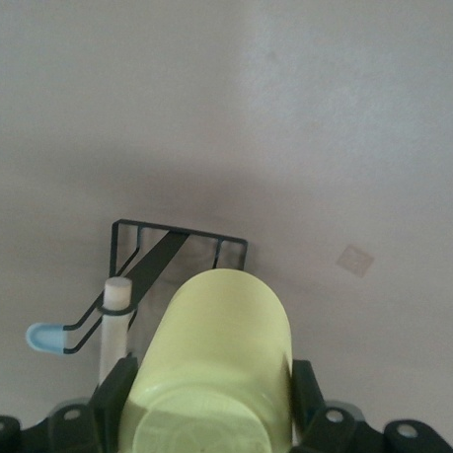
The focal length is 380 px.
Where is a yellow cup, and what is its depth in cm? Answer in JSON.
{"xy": [207, 407], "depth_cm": 11.3}
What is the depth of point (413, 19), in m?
0.311
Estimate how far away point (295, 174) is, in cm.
35.0
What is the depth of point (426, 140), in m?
0.334
